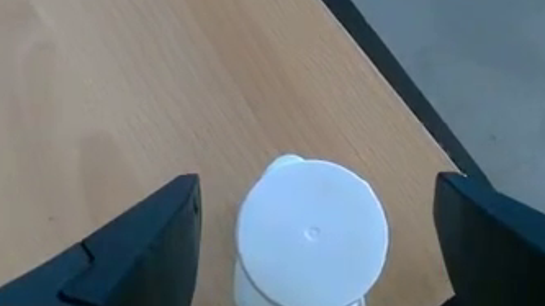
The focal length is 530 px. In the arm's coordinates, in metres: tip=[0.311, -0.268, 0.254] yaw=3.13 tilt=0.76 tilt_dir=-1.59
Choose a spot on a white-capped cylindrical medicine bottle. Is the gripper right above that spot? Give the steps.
White-capped cylindrical medicine bottle: pixel (310, 246)
Spot straight below the gripper: (315, 220)
Gap right in the image ≈ -0.001 m
Gap up in the image ≈ -0.007 m
Image right, in the arm's axes = (cos(yaw), sin(yaw)) = (cos(3.13), sin(3.13)) = (-1.000, 0.012)
Image up, in the arm's axes = (-sin(yaw), cos(yaw)) = (-0.012, -1.000)
Move = gap right * image right + gap up * image up = -0.001 * (-1.000, 0.012) + (-0.007) * (-0.012, -1.000) = (0.001, 0.007) m
Target = tip + move = (0.311, -0.268) + (0.001, 0.007) = (0.312, -0.261) m
Distance to move = sqrt(0.001^2 + 0.007^2) = 0.007 m
Lined up (within 0.02 m)? 0.007 < 0.02, so yes
